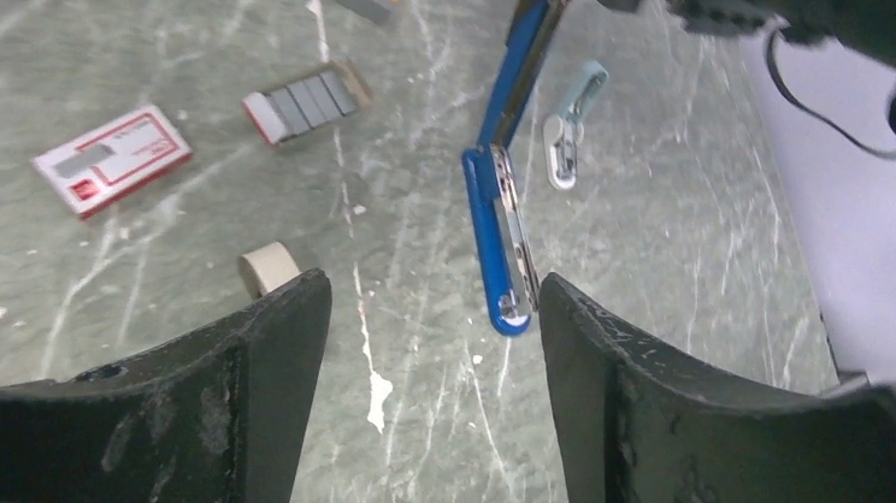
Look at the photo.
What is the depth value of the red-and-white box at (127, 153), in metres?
It's roughly 0.293 metres from the lens.
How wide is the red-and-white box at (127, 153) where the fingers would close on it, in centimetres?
My estimate is 4.0 centimetres.
